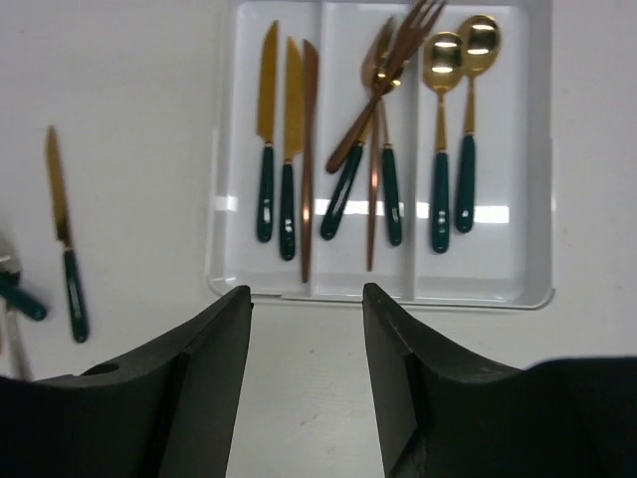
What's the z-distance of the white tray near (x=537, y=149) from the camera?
approximately 32.9cm
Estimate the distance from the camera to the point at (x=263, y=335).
approximately 34.1cm
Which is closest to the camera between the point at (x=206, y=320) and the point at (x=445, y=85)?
the point at (x=206, y=320)
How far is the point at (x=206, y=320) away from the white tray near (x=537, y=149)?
approximately 32.4cm
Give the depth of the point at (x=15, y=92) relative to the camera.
approximately 35.6cm
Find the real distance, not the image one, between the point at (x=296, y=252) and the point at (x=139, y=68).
approximately 22.0cm
